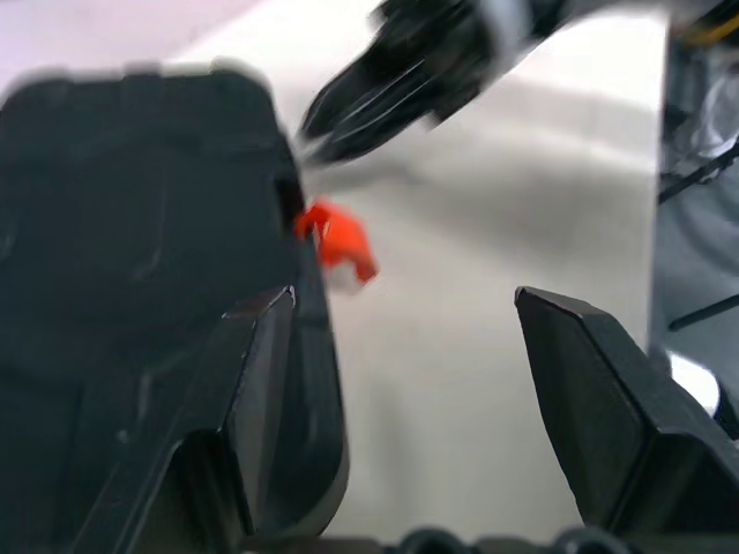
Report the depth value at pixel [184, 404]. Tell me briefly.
It's about 63 mm away.

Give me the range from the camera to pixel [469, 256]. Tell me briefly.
I'd say 243 mm.

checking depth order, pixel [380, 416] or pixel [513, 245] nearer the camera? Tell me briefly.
Pretty sure it's pixel [380, 416].

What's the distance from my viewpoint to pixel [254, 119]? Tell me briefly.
It's roughly 229 mm from the lens.

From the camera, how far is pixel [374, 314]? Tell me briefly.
Somewhere near 211 mm.

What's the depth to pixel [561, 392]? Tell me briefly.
82 mm from the camera.

